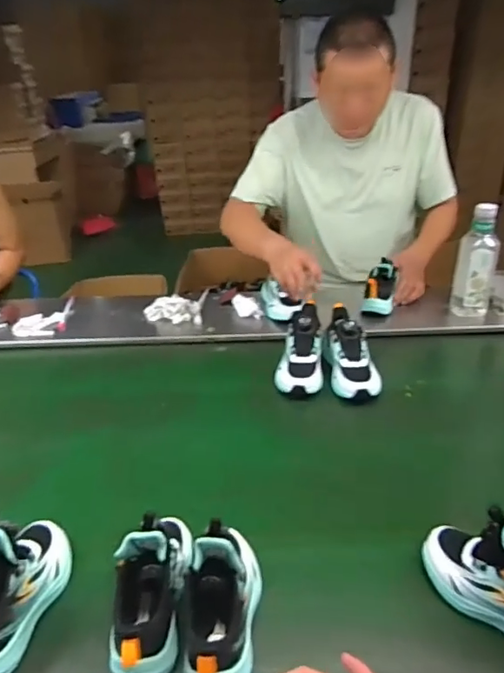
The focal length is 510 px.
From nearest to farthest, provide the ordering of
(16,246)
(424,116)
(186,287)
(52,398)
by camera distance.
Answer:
(52,398) → (424,116) → (16,246) → (186,287)

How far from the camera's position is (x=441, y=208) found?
1.444 m

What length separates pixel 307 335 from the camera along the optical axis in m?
0.999

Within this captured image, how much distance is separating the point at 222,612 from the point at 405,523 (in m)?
0.453

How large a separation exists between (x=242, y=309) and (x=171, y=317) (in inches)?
6.78

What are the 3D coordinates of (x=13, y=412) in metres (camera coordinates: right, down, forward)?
(-0.469, 0.150, 1.001)

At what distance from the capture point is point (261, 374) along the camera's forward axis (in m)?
1.072

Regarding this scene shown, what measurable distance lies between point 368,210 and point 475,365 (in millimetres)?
531

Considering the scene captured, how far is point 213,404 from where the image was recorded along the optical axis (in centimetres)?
109.3

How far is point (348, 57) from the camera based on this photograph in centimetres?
120.0

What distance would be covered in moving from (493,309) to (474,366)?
157 mm

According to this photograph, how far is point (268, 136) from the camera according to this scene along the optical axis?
1395 mm

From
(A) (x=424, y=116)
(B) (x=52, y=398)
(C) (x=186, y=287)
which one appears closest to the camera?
(B) (x=52, y=398)

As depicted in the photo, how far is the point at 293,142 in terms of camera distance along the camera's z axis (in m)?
1.397

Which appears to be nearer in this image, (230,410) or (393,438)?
(393,438)

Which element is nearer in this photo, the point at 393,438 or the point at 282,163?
the point at 393,438

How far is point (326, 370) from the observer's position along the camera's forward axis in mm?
1020

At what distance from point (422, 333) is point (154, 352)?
0.657 metres

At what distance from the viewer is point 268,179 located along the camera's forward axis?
141.6 cm

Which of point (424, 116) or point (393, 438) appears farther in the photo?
point (424, 116)

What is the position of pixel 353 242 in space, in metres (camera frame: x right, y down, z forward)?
(0.294, -0.271, 1.479)

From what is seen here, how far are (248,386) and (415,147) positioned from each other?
834 millimetres

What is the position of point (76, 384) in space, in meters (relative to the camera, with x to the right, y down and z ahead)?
(-0.364, 0.101, 1.060)
